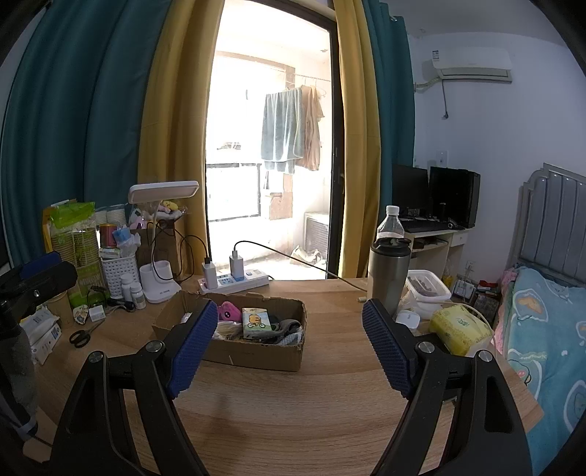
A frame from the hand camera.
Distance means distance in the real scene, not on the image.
The Euclidean distance from the spot at pixel [222, 88] to the spot at pixel [208, 271] measures 1686 millimeters.
The range from the camera to the spot at pixel [404, 305] is 427 millimeters.
The range from the camera to the spot at pixel [469, 240] is 1532 millimeters.
The depth of the spot at pixel [208, 271] is 512 millimeters.
From where the picture was taken, the spot at pixel [389, 111] is about 1005 millimeters away.
